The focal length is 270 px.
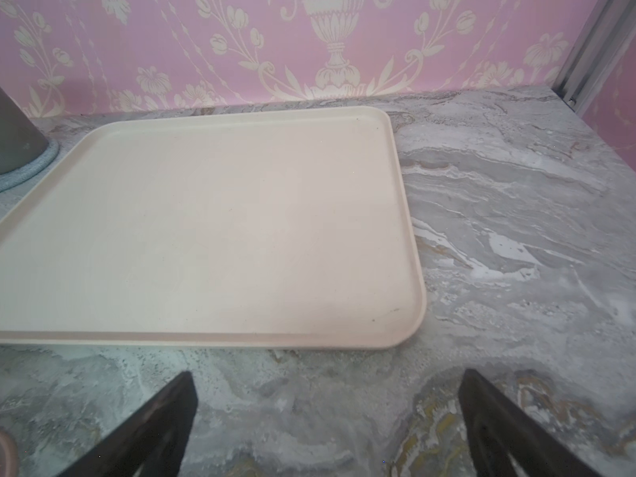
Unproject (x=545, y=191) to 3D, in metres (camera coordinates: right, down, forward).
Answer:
(0.205, -0.039, 0.235)

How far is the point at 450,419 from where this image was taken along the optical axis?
0.147 meters

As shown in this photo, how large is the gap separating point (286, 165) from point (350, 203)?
0.088 meters

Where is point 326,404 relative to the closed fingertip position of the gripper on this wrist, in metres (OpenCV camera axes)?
(0.003, 0.042, 0.063)

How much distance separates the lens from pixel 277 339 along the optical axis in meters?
0.181

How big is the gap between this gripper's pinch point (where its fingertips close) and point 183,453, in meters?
0.049

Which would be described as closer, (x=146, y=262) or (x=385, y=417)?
(x=385, y=417)

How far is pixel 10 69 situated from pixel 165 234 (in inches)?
16.92

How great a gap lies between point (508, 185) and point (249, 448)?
0.279 metres

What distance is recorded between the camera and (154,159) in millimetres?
319

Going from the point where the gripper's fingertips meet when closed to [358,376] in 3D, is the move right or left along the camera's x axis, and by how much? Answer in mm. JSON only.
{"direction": "right", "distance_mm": 23}

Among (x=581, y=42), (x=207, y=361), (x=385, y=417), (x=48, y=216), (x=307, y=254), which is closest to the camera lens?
(x=385, y=417)

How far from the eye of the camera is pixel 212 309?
0.199 m

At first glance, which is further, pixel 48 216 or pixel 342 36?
pixel 342 36

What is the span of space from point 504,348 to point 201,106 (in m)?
0.478

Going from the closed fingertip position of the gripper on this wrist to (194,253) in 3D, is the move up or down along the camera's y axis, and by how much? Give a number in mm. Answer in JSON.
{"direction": "up", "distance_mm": 37}

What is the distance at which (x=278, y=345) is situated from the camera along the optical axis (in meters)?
0.169

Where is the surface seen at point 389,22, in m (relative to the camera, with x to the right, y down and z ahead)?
(0.091, -0.256, 0.331)

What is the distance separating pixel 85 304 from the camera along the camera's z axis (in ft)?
0.698

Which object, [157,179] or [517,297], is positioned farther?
[157,179]

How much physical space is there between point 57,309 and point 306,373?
20.0 centimetres

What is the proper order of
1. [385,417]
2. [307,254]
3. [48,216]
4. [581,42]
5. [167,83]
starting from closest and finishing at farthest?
1. [385,417]
2. [307,254]
3. [48,216]
4. [581,42]
5. [167,83]

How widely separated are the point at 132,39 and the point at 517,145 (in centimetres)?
49.7

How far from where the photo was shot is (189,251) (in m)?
0.232

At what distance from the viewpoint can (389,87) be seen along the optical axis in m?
0.387

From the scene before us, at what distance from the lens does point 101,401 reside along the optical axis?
17.3cm

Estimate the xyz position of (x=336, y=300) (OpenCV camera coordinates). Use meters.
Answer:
(0.013, 0.041, 0.192)
